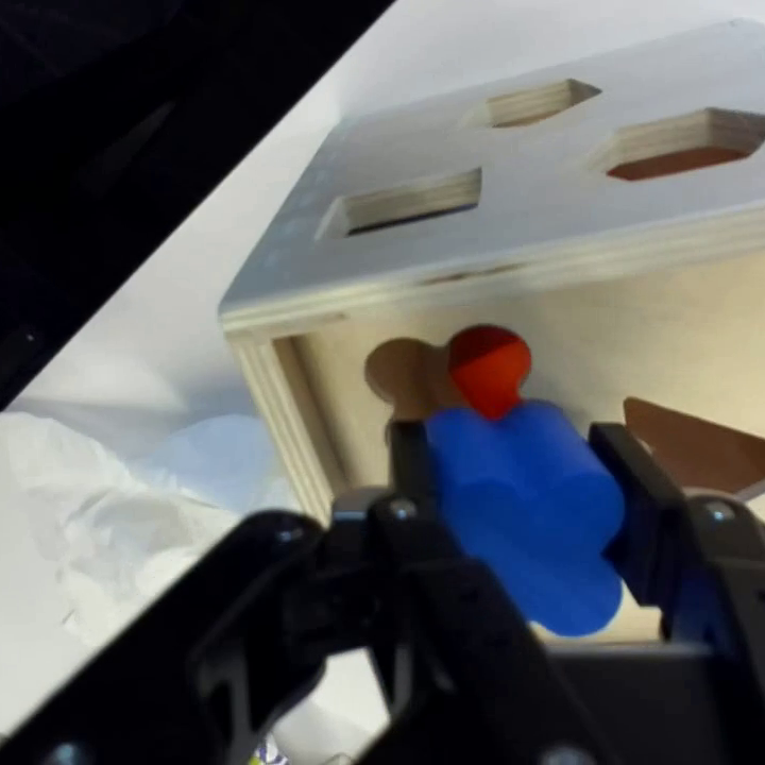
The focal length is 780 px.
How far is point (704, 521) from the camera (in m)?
0.12
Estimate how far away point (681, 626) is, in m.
0.11
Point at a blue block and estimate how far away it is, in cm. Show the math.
Pixel: (539, 520)
Endpoints: (459, 409), (615, 614)
Size in pixels = √((615 - 459)² + (614 - 409)²) = 258 px
True size ≈ 5.0 cm
Depth = focal length · true size / size in pixels = 780 · 5.0 / 258 = 15.1 cm
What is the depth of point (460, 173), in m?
0.20
